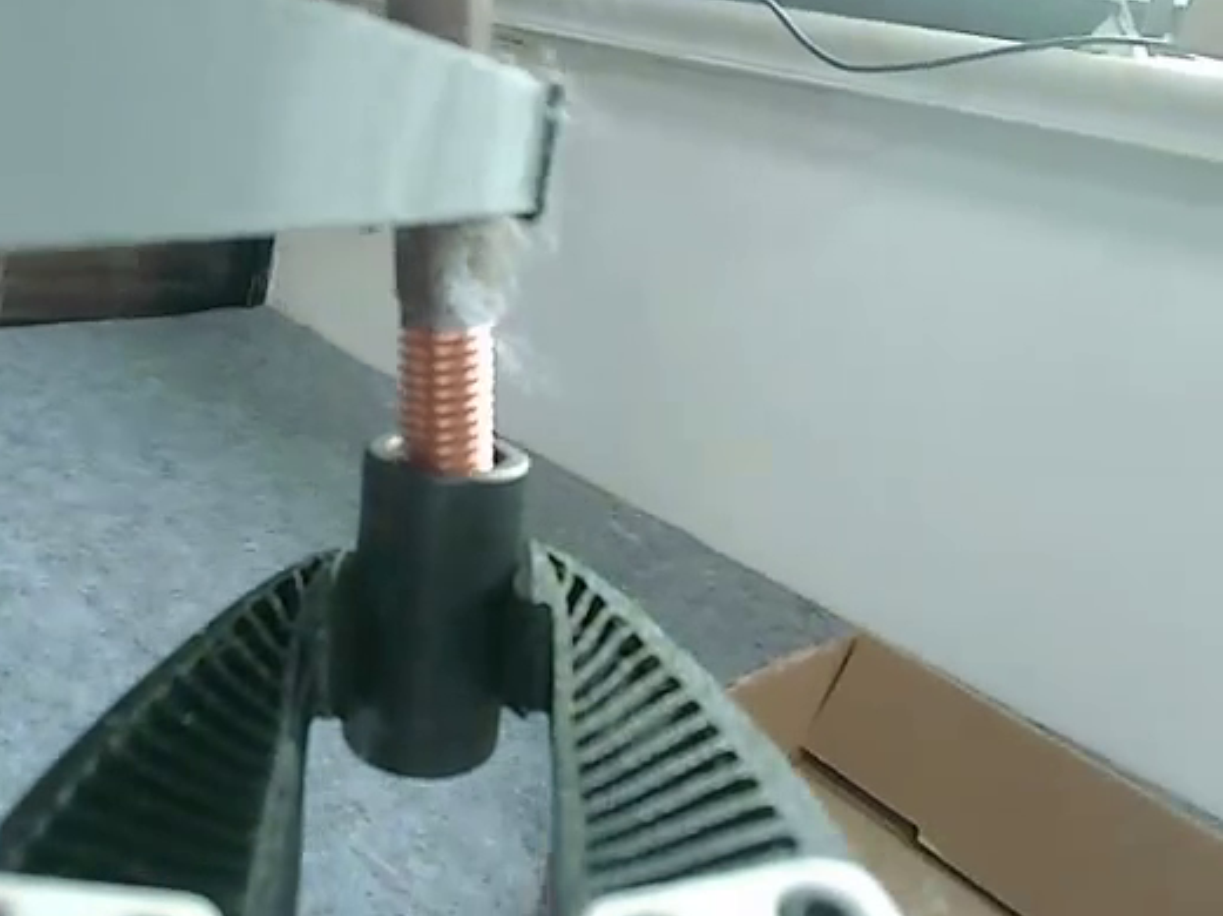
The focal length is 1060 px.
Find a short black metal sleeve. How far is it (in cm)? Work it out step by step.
Pixel: (421, 597)
Edges: (398, 774), (446, 478)
Span in the image = sqrt((446 - 398)^2 + (774 - 478)^2) = 300 px
Physical span: about 3.4 cm
Depth = focal length * physical span / span in the image = 1060 * 3.4 / 300 = 12.0 cm
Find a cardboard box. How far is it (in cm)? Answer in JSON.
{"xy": [991, 827], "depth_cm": 34.4}
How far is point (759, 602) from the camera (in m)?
0.512
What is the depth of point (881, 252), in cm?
49.4
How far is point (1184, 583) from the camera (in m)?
0.422
